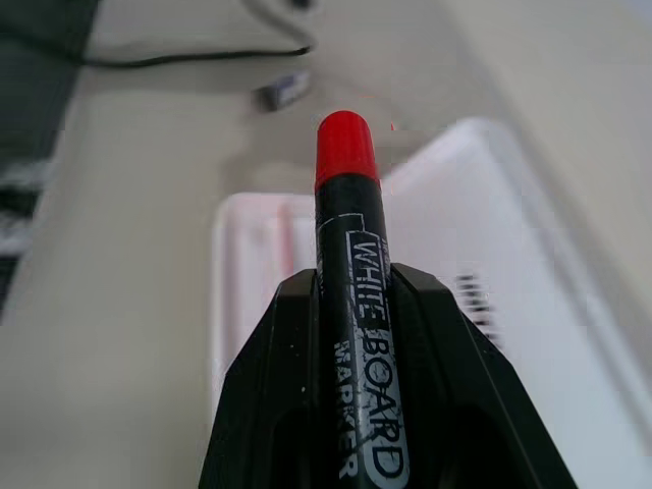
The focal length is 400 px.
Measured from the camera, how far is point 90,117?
27.2 cm

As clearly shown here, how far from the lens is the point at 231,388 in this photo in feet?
0.201

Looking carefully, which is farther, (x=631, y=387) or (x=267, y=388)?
(x=631, y=387)

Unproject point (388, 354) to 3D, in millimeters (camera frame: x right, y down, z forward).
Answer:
(12, 20, 72)

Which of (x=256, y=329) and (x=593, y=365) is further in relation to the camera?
(x=593, y=365)

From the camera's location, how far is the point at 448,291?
74 mm

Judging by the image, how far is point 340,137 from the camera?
11.2 cm

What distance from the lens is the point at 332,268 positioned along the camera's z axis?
0.086m

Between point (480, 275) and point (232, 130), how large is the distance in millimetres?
195

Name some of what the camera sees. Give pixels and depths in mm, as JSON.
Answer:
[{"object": "red marker", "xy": [351, 265], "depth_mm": 84}]

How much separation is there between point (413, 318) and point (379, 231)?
28 millimetres

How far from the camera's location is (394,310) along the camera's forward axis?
79 mm

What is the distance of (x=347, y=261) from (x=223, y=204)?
6.31 inches

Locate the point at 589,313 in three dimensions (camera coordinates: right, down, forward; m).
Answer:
(0.110, 0.029, 0.164)

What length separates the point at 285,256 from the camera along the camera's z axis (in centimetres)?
23.8

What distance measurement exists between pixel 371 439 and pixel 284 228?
19.0cm

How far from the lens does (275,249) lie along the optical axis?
0.239 metres
